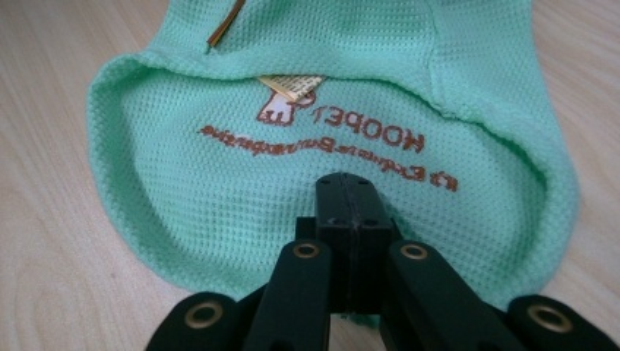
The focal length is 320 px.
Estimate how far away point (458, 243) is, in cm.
8.7
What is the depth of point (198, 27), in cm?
15.3
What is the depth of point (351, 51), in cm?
13.4
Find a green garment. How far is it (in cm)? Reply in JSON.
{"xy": [220, 198], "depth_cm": 9.4}
